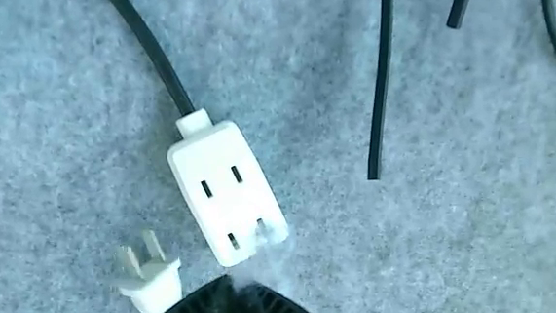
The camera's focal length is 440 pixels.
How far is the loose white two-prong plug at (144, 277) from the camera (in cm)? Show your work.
Real span ≈ 2.1 cm
Edges: (125, 296), (166, 257)
Span in the image = √((166 − 125)² + (296 − 257)²) = 57 px
Depth = focal length × real span ÷ span in the image = 440 × 2.1 ÷ 57 = 16.2 cm
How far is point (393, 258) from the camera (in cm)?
20.1
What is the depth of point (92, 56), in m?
0.152
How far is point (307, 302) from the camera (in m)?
0.196
